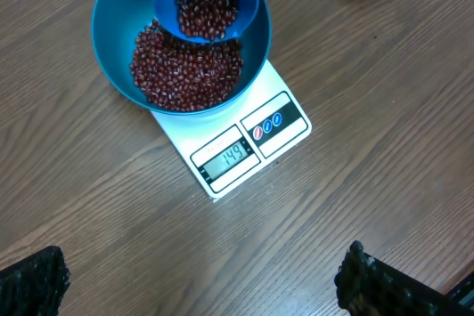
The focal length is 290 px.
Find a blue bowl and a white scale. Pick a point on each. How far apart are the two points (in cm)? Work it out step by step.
Blue bowl: at (121, 17), depth ≈ 30.3 cm
White scale: at (230, 141), depth ≈ 34.5 cm
Offset across the image ≈ 17.3 cm
Depth offset = 34.5 - 30.3 = 4.2 cm
Straight-line distance = √(offset across the image² + depth offset²) = √(17.3² + 4.2²) = 17.8 cm
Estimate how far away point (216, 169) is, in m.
0.34
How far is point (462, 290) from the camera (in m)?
0.36
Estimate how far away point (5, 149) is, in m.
0.35
